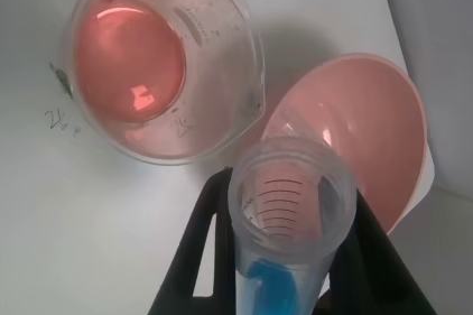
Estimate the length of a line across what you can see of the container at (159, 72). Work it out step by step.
Actual size ≈ 13.2 cm
Edges: (70, 79), (262, 79)
Size in the image = 262 − 70 = 192 px
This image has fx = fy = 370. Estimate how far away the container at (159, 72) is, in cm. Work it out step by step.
Distance from the camera = focal length × actual size / size in the image = 370 × 13.2 / 192 = 25.4 cm
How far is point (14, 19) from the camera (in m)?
0.196
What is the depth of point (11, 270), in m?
0.237
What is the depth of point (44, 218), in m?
0.236
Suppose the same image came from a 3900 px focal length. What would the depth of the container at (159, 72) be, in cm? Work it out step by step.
Distance from the camera = focal length × actual size / size in the image = 3900 × 13.2 / 192 = 268.1 cm
